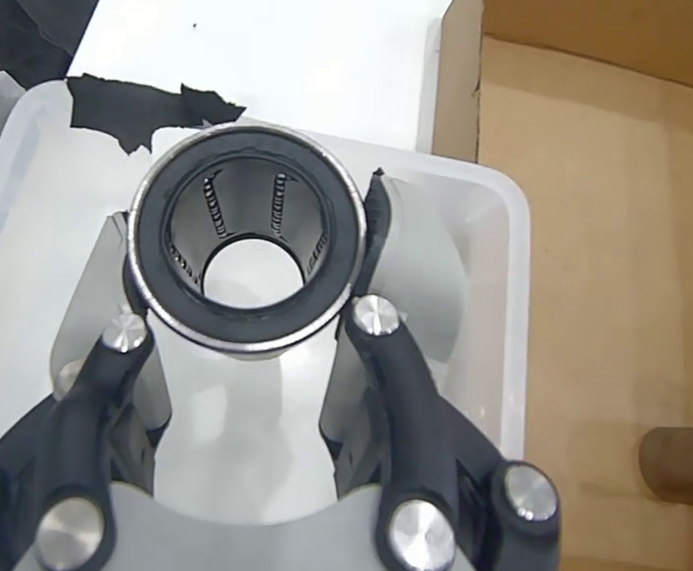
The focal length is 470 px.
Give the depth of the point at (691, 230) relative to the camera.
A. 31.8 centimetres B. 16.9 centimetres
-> A
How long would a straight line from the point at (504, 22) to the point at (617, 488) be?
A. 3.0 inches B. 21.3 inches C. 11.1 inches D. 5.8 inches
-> C
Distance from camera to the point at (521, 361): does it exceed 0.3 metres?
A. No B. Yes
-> A
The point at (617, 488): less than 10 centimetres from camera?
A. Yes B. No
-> B
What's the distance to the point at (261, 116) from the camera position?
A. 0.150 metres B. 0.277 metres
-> B
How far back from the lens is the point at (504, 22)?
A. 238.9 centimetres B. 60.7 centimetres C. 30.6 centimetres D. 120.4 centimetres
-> C
